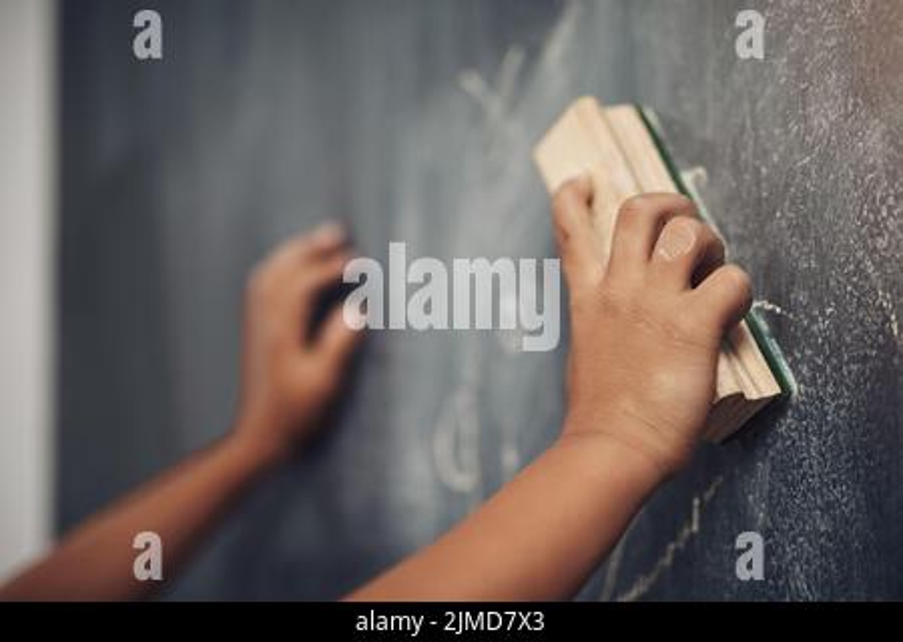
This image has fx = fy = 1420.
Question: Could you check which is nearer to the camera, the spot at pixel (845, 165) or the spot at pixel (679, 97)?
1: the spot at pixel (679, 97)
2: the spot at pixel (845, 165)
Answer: 2

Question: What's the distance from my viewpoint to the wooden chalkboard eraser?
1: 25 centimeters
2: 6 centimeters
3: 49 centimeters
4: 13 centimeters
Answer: 3

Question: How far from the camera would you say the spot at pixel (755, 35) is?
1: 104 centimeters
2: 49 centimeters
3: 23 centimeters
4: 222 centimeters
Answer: 2

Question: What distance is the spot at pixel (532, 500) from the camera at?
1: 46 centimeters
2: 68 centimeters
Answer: 1

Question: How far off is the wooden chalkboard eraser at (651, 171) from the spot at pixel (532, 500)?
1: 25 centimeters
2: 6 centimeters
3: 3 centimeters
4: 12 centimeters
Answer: 4

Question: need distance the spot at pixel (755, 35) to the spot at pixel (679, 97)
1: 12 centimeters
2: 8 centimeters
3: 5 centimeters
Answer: 3

